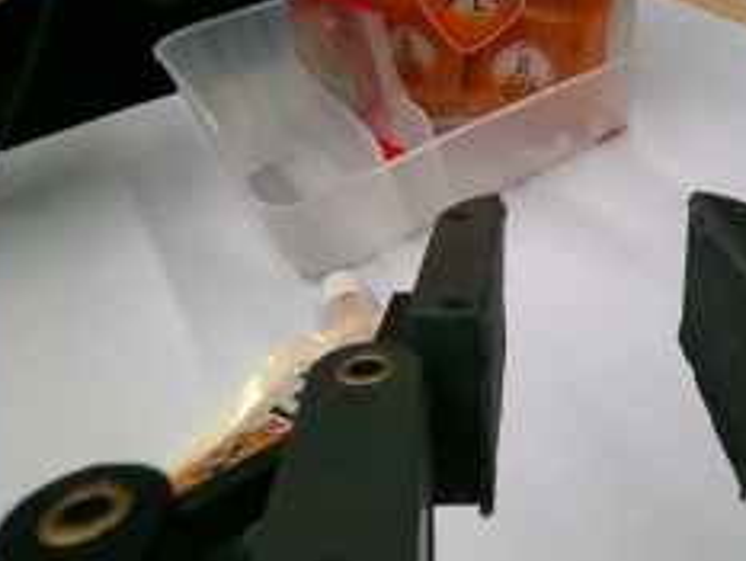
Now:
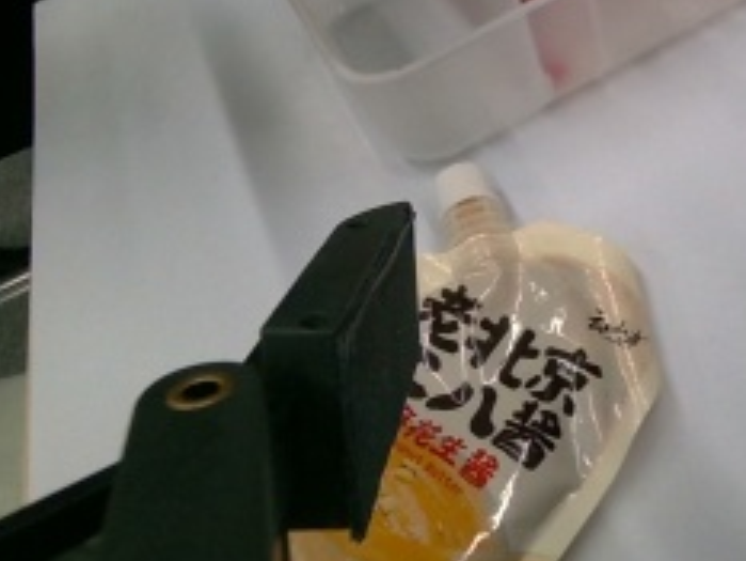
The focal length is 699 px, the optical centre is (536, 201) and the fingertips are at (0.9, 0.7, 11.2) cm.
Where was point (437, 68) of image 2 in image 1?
[327, 203]
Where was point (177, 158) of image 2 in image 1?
[110, 278]
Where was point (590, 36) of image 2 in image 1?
[438, 185]
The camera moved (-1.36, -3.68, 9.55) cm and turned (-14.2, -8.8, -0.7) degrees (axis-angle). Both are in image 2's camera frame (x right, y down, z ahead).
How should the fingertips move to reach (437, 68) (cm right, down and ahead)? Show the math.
In image 1: (327, 203)
Lens distortion: small
Corrected for the turn = (327, 203) rotated by (14.2, 8.8, 0.7) degrees = (437, 27)
Parallax in y = 27 − 68 = -41 px
Pixels from centre = 27 − 201 = -174 px
Depth = (focal length × move down − pixels from centre × move ahead) ÷ parallax = (699 × (-3.68) − (-174) × 9.55) ÷ (-41) = (-2572.32 − (-1661.7)) ÷ (-41) = -910.62 ÷ (-41) = 22.2 cm
Right of the camera = (x − centre x) × depth ÷ focal length = (437 − 536) × 22.2 ÷ 699 = -3.1 cm
Down from the camera = (y − centre y) × depth ÷ focal length = (68 − 201) × 22.2 ÷ 699 = -4.2 cm
Offset = (right, down, depth) − fingertips = (-3.1, -4.2, 22.2) − (0.9, 0.7, 11.2) = (-4.0, -4.9, 11.0) cm
Would the fingertips close on that exact spot? no
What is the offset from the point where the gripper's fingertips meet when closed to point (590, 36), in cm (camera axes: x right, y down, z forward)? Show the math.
In image 1: (438, 185)
Lens distortion: small
Corrected for the turn = (438, 185) rotated by (14.2, 8.8, 0.7) degrees = (546, 7)
Parallax in x = 546 − 590 = -44 px
Pixels from centre = 546 − 536 = 10 px
Depth = (focal length × move right − pixels from centre × move ahead) ÷ parallax = (699 × (-1.36) − 10 × 9.55) ÷ (-44) = (-950.64 − 95.5) ÷ (-44) = -1046.14 ÷ (-44) = 23.8 cm
Right of the camera = (x − centre x) × depth ÷ focal length = (590 − 536) × 23.8 ÷ 699 = 1.8 cm
Down from the camera = (y − centre y) × depth ÷ focal length = (36 − 201) × 23.8 ÷ 699 = -5.6 cm
Offset = (right, down, depth) − fingertips = (1.8, -5.6, 23.8) − (0.9, 0.7, 11.2) = (0.9, -6.3, 12.6) cm
Would the fingertips close on that exact spot? no
